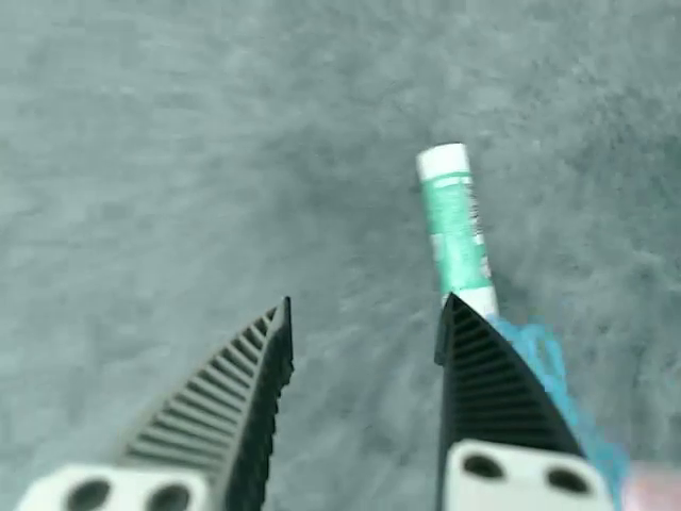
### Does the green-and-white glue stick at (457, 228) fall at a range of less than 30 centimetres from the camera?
Yep

